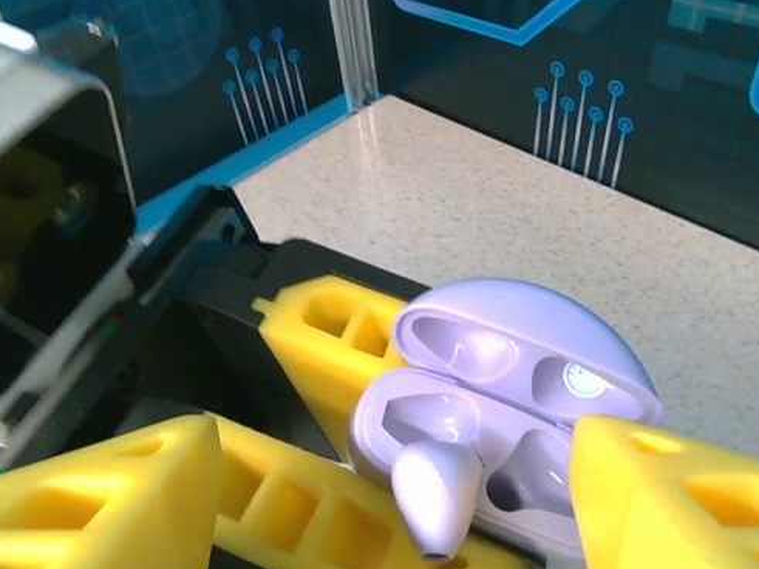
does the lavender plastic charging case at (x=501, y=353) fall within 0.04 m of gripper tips yes
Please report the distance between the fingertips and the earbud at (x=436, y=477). roughly 0.5 in
